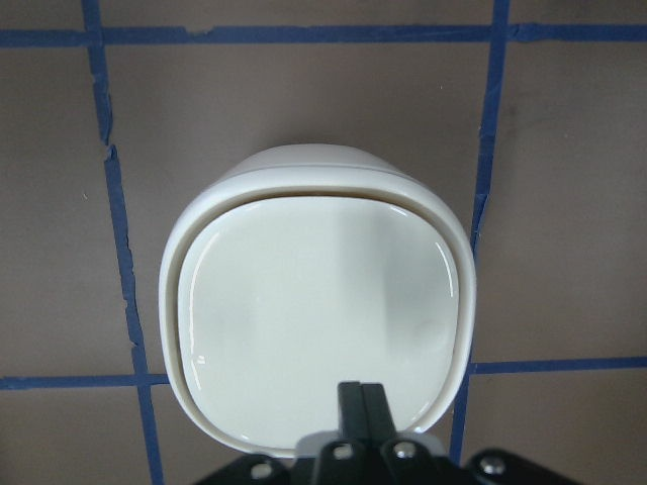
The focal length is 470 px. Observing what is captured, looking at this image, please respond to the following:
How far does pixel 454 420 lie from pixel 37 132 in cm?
36.2

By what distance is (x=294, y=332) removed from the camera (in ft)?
0.621

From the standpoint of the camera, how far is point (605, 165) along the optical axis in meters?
0.314

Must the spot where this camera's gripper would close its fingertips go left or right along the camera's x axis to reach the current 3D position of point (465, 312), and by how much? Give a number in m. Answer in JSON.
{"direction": "right", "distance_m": 0.046}

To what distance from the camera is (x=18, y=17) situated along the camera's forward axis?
27.1cm

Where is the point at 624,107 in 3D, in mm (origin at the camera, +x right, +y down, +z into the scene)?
(193, -87, 303)

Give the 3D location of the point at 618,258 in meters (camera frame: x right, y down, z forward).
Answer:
(0.210, 0.011, 0.337)

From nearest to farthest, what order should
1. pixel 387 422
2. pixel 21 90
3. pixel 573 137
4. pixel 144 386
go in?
pixel 387 422, pixel 21 90, pixel 573 137, pixel 144 386

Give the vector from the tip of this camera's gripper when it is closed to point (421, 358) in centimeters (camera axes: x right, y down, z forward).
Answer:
(2.8, -0.9, 3.6)

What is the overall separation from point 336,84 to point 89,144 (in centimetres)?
16.0

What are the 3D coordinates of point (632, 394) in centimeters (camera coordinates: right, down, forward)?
(24.6, 12.2, 37.5)

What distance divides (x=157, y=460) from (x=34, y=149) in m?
0.253

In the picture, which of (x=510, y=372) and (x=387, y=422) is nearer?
(x=387, y=422)

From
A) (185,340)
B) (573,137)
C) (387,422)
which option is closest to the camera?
(387,422)

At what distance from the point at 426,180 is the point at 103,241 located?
221 millimetres

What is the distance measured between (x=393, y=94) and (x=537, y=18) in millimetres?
96

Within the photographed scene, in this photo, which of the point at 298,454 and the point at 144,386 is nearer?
the point at 298,454

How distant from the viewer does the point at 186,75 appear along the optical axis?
0.937ft

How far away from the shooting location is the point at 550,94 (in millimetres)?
298

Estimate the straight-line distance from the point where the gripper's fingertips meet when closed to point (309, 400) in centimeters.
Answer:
4.6

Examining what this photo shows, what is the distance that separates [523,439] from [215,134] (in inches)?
13.26

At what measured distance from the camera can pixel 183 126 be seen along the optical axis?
295mm

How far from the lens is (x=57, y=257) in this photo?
320 mm

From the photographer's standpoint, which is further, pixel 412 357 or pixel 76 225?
pixel 76 225

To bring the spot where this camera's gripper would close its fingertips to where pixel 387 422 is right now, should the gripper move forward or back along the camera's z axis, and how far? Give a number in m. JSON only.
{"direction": "back", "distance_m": 0.030}

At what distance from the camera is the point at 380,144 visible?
0.304m

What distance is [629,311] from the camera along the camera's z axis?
0.351m
